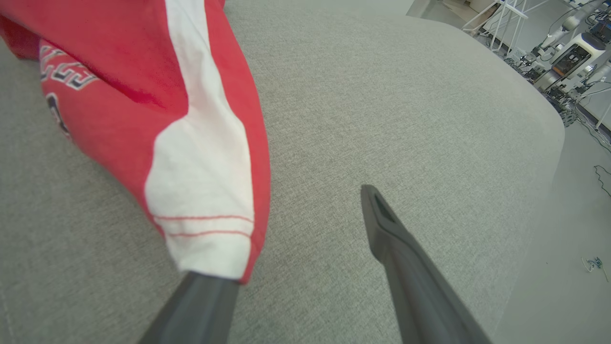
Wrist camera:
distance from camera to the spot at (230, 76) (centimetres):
13.2
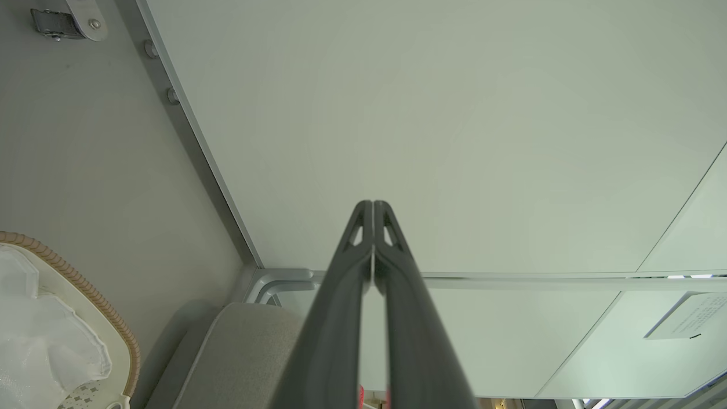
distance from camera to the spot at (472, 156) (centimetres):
60.6
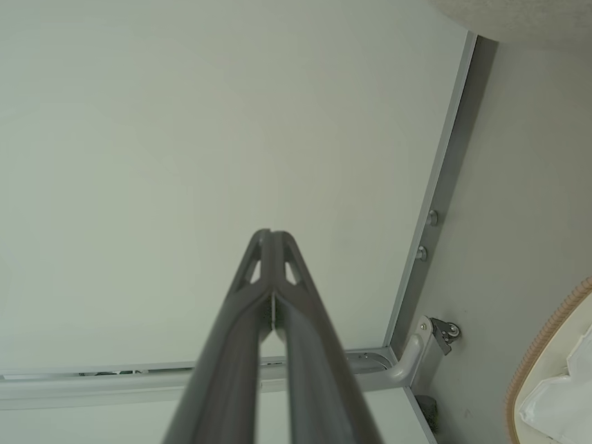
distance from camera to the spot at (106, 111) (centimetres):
55.4
